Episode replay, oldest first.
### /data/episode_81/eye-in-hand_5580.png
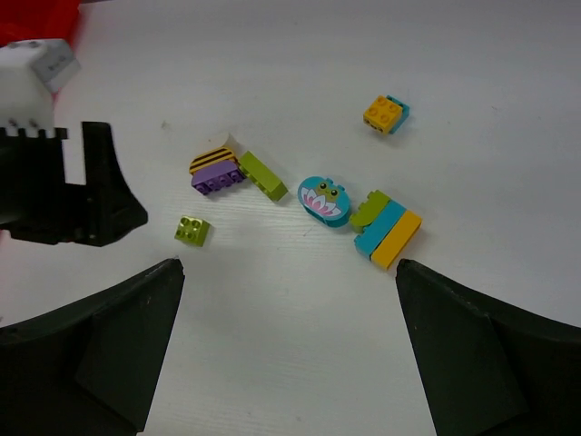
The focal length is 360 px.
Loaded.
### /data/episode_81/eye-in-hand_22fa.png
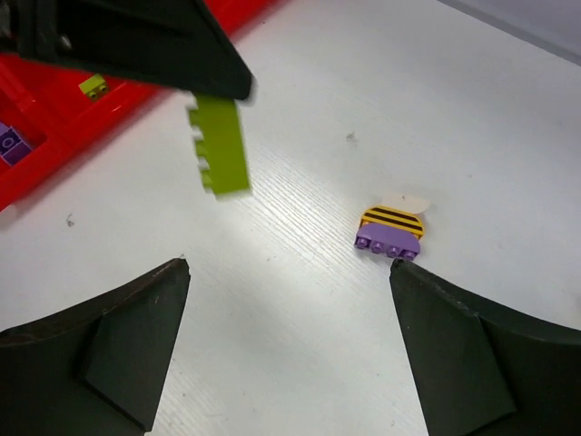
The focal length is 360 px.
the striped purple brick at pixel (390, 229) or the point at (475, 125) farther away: the point at (475, 125)
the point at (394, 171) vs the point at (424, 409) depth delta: 30 cm
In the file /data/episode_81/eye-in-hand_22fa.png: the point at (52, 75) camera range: 51 cm
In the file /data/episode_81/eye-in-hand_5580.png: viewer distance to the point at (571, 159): 37 cm
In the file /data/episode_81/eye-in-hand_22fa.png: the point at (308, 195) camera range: 41 cm
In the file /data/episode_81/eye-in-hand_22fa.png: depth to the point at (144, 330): 11 cm
